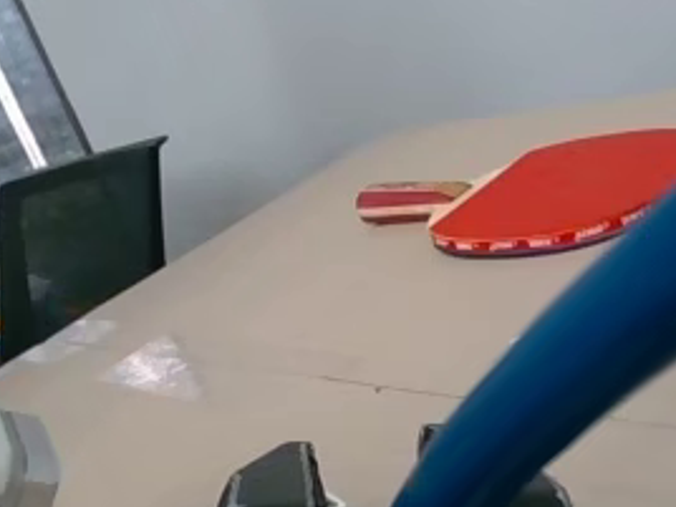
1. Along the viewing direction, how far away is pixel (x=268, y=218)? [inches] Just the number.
31.9
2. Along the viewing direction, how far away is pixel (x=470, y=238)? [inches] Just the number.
21.9
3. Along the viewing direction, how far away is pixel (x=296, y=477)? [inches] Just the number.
3.2
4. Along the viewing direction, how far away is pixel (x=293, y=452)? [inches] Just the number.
3.4
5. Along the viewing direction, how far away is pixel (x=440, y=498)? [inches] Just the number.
2.5
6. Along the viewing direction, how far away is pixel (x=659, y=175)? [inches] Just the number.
21.0
